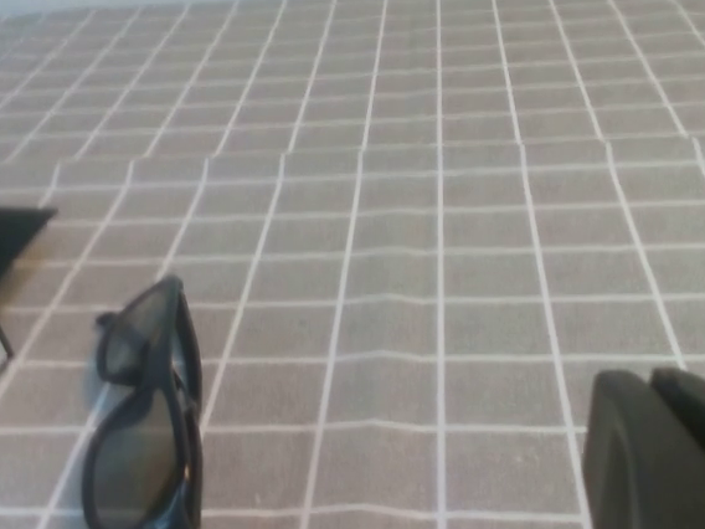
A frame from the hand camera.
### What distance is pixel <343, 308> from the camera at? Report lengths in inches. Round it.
14

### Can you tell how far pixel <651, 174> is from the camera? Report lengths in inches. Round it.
17

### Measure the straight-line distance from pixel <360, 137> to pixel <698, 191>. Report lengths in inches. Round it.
8

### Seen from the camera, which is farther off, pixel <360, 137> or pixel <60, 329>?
pixel <360, 137>

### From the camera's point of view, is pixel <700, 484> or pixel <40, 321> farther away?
pixel <40, 321>

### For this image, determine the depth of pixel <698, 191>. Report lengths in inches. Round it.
16

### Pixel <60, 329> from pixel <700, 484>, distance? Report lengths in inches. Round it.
13

